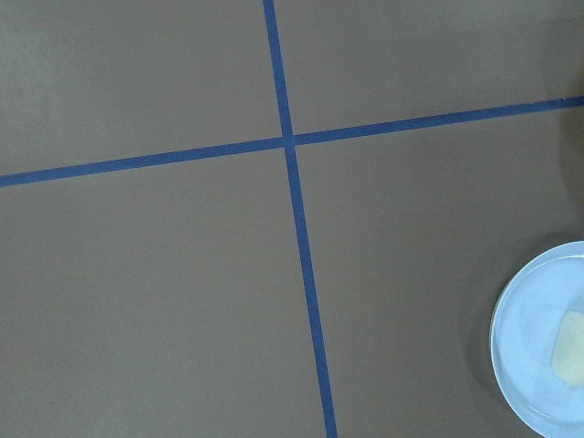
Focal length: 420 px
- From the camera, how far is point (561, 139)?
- Approx. 40.4cm.
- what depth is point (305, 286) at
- Approx. 39.5cm.
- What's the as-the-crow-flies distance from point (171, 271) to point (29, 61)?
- Approx. 23.7cm.
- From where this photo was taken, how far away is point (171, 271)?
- Approx. 39.2cm.
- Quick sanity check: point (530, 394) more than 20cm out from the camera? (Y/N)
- Y.
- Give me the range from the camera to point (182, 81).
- Approx. 39.7cm.
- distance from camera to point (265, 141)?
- Approx. 39.7cm.
